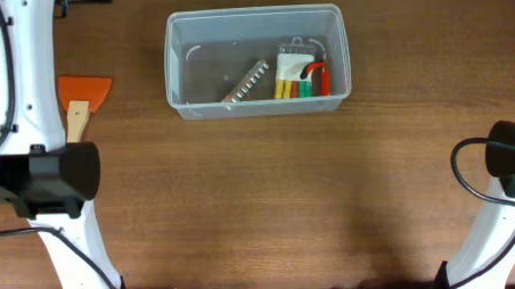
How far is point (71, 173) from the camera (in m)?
0.490
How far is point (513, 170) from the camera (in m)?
0.522
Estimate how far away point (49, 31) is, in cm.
50.0
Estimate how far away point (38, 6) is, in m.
0.473
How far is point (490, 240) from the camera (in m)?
0.609
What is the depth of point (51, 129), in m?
0.482
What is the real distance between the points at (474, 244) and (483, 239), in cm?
2.6
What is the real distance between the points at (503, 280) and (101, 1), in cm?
61.1
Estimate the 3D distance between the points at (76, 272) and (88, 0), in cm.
32.8
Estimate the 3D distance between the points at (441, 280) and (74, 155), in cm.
52.0
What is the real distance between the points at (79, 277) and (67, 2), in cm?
33.4
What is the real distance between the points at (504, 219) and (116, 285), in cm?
48.5
